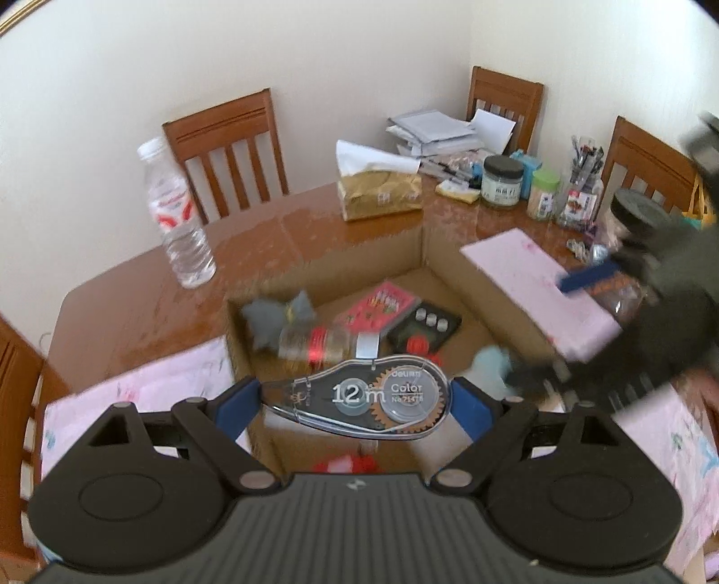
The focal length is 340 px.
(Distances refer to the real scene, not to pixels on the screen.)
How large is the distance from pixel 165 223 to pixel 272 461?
0.322 metres

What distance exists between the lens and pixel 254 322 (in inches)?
12.79

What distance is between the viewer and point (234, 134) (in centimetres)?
98.4

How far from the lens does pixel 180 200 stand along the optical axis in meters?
0.373

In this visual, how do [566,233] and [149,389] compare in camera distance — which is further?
[566,233]

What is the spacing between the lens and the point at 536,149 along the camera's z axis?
1.103 meters

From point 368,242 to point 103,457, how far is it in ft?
1.105

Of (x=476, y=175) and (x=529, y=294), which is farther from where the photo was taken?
(x=476, y=175)

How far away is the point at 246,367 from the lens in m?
0.311

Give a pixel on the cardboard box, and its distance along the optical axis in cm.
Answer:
(423, 245), 40.2 cm

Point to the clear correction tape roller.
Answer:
(360, 398)

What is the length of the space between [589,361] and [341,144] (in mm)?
449

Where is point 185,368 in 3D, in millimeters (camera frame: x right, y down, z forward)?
(-198, 78, 350)

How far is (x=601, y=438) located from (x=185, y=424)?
0.374 feet

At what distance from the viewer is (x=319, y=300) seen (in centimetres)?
38.3

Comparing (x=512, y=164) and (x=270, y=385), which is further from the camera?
(x=512, y=164)

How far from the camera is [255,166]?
1093 mm

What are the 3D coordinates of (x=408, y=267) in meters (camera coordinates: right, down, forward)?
(0.066, -0.043, 0.412)

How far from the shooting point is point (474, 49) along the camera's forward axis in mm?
1120
